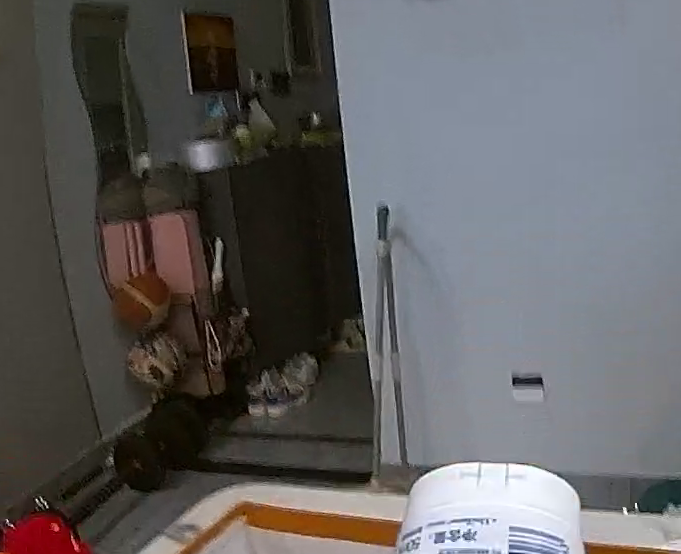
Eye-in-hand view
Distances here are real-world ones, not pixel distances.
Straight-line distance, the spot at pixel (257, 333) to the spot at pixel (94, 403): 68 cm.
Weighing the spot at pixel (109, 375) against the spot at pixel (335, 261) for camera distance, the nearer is the spot at pixel (109, 375).
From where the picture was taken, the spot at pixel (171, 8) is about 289 cm away.
